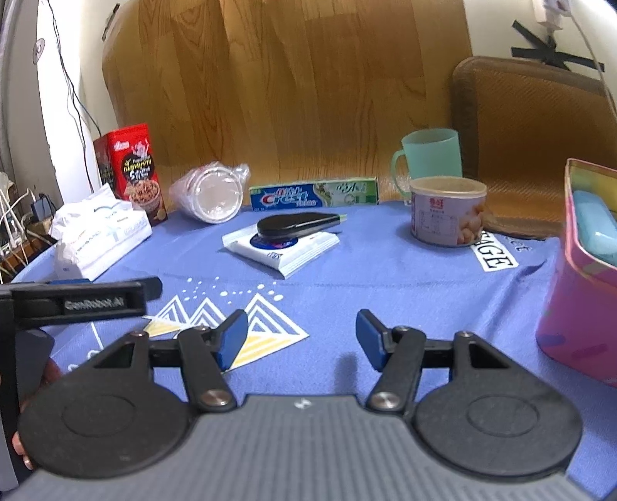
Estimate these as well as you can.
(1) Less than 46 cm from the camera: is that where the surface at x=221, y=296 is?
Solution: yes
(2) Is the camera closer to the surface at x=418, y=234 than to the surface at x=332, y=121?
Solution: yes
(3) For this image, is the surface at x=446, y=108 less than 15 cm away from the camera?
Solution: no
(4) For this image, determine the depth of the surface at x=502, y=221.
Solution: approximately 27.0 cm
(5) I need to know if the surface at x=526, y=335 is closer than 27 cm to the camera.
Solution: yes
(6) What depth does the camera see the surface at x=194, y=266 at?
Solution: approximately 29.9 cm
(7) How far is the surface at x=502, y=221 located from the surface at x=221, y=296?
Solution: approximately 30.9 cm
